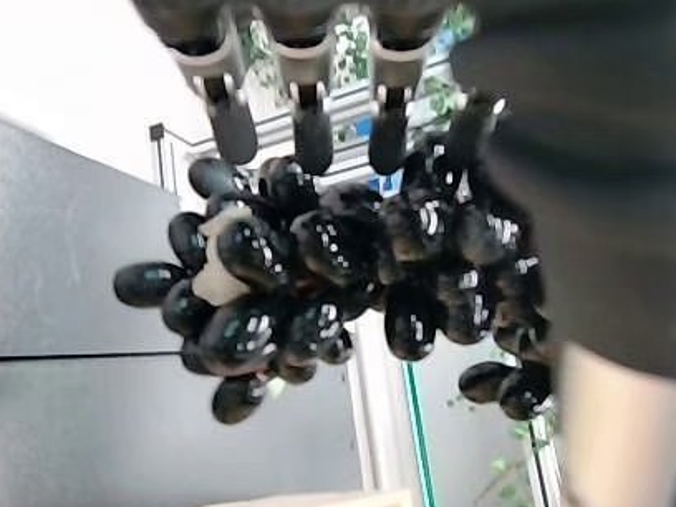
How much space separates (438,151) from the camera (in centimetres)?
16.1

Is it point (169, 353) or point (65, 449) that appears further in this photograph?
point (169, 353)

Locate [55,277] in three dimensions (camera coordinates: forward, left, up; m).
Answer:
(0.351, 0.183, -0.017)

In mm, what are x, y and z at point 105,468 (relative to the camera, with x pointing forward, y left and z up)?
(335, 152, -140)

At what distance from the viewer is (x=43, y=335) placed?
1.075 ft

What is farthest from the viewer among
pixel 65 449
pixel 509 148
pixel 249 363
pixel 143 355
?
pixel 143 355

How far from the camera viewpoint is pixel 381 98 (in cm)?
16.0

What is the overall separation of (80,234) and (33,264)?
49mm

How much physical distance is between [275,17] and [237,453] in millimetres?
418

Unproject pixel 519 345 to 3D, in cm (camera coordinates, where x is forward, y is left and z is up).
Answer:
(16.1, -5.8, -2.9)

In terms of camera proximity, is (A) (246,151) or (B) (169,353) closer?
(A) (246,151)

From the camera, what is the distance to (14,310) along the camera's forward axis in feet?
1.035

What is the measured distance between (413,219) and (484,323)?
0.041 m

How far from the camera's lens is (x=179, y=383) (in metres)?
0.427

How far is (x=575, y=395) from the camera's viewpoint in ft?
0.257

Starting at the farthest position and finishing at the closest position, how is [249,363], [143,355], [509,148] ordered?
[143,355] → [249,363] → [509,148]

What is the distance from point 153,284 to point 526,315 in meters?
0.118

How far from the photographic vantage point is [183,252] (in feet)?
0.560

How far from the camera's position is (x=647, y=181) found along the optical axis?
56 millimetres

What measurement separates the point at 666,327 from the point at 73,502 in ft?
1.139

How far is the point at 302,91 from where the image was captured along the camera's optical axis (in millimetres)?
161

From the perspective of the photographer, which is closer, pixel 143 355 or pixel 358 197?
pixel 358 197

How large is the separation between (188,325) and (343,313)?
0.155 ft
